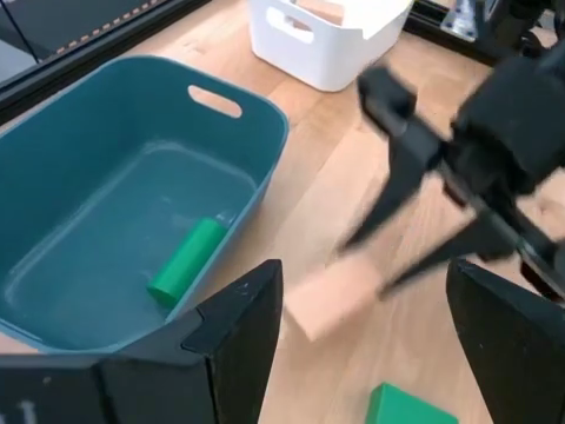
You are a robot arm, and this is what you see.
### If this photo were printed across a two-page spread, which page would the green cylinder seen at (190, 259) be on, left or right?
left

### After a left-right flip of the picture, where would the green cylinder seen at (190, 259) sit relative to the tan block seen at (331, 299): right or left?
right

